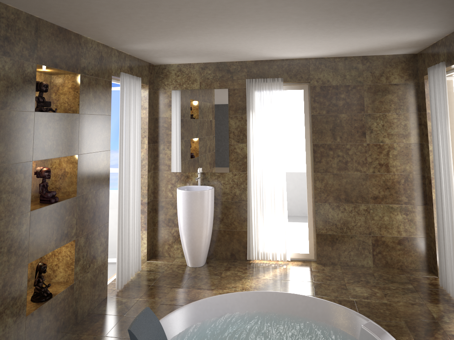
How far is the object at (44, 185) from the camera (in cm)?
307.6
